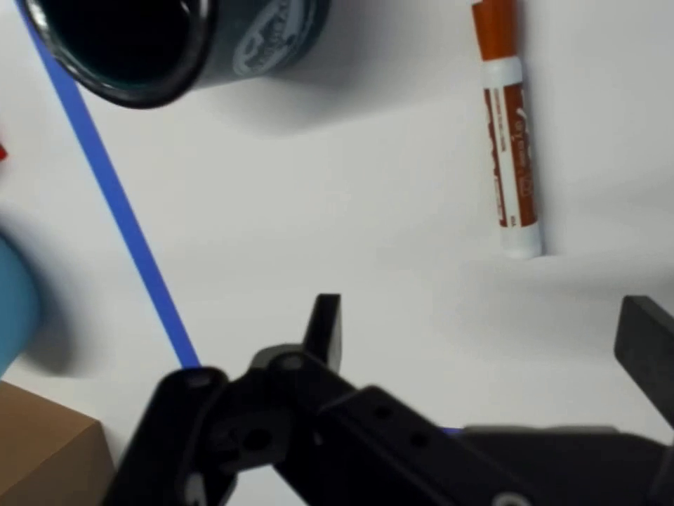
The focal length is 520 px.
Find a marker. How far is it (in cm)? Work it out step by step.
Position in the image: (511, 148)
Edges: (488, 130), (527, 126)
Size in the image = sqrt((527 - 488)^2 + (130 - 126)^2) = 39 px
True size: about 1.7 cm
Distance from the camera = focal length * true size / size in the image = 520 * 1.7 / 39 = 22.7 cm
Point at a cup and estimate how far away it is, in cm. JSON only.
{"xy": [272, 41], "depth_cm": 22.3}
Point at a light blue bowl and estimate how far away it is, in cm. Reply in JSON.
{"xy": [3, 296], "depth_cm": 43.1}
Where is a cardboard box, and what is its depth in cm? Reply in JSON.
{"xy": [17, 449], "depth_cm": 49.6}
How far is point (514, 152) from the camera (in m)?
0.235
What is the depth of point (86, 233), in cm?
41.3
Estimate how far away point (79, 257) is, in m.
0.430
